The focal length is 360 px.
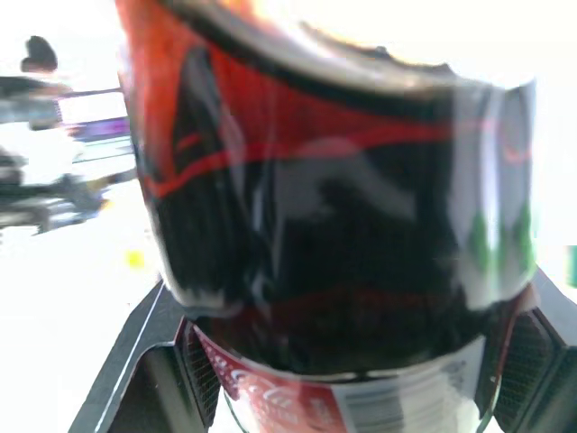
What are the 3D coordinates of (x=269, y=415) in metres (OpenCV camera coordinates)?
(-0.003, 0.034, 0.061)

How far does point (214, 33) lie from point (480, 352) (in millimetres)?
67

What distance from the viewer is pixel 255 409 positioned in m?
0.062

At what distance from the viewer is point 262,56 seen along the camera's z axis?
5.1cm

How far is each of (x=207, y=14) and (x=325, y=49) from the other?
18mm

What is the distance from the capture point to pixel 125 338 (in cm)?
6.1

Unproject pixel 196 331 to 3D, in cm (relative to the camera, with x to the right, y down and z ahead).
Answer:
(-1.6, 2.1, 6.4)

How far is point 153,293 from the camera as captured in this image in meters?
0.069

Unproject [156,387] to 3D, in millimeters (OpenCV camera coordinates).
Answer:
(-22, 29, 60)

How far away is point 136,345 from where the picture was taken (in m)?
0.060

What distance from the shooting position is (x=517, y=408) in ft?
0.204

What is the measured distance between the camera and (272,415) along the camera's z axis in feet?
0.197

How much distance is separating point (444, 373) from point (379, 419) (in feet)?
0.042

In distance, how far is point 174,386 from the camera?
6.3 cm

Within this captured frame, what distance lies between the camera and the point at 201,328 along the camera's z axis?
0.062 metres

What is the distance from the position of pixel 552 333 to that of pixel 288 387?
0.043 metres

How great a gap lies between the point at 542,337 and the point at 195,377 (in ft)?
0.197
